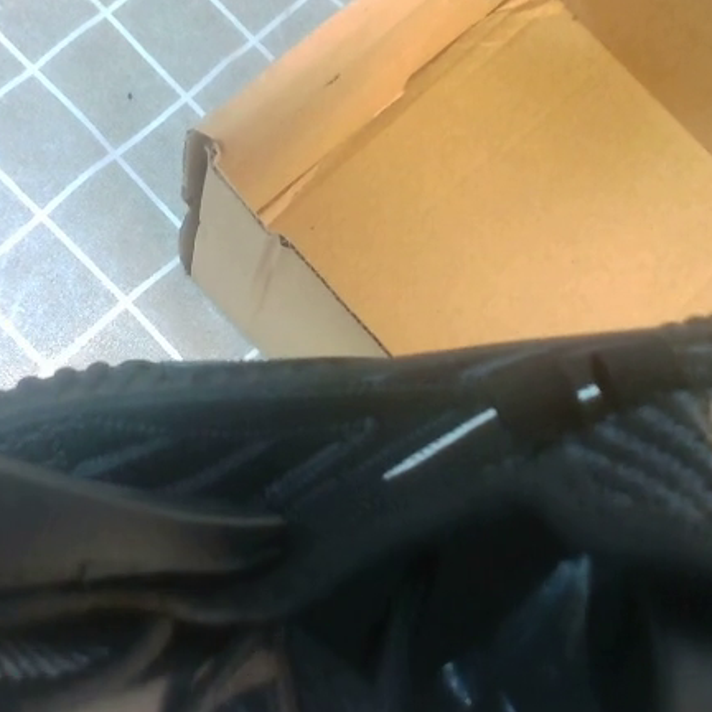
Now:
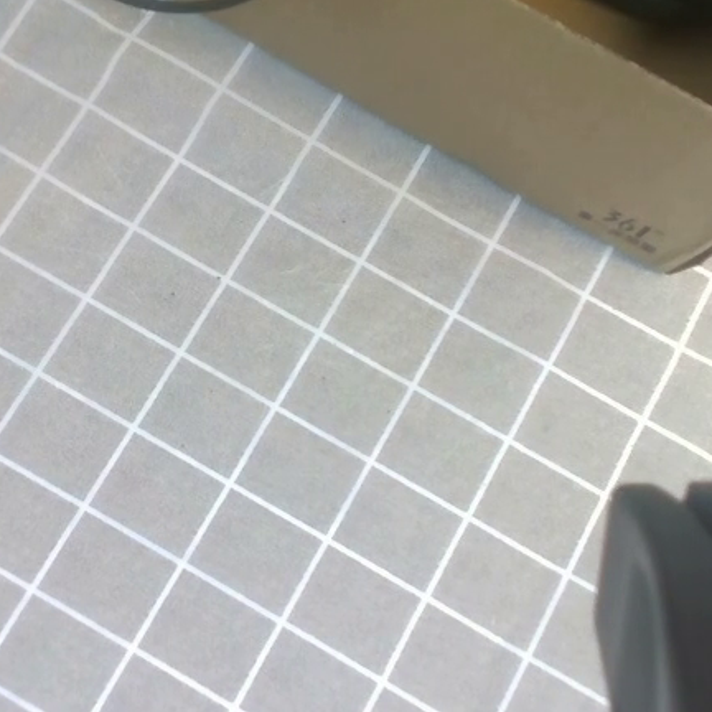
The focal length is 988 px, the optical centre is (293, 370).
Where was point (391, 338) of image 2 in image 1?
out of view
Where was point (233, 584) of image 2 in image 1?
out of view
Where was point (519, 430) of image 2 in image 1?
out of view
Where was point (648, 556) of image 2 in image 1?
on the gripper
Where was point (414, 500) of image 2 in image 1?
out of view
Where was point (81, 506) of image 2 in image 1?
out of view
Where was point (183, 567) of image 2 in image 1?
out of view
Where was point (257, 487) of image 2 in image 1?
out of view
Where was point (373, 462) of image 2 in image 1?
out of view
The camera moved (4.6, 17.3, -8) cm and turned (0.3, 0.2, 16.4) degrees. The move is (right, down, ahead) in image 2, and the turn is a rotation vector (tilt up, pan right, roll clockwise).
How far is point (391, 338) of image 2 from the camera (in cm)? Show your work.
Match in image 1: out of view, so can't triangulate
Depth ≈ 44.3 cm
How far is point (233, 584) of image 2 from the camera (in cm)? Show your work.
Match in image 1: out of view, so can't triangulate
Depth ≈ 41.4 cm
